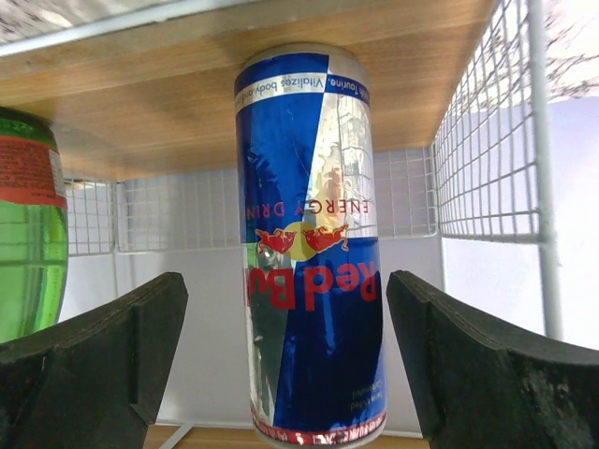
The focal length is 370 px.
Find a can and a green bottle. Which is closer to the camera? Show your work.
Can: pixel (302, 97), depth ≈ 12.1 cm
Green bottle: pixel (34, 240), depth ≈ 16.9 cm
Compare the depths: 12.1 < 16.9
Answer: can
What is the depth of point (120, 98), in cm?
16.2
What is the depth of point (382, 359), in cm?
13.0
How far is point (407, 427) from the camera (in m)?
0.28
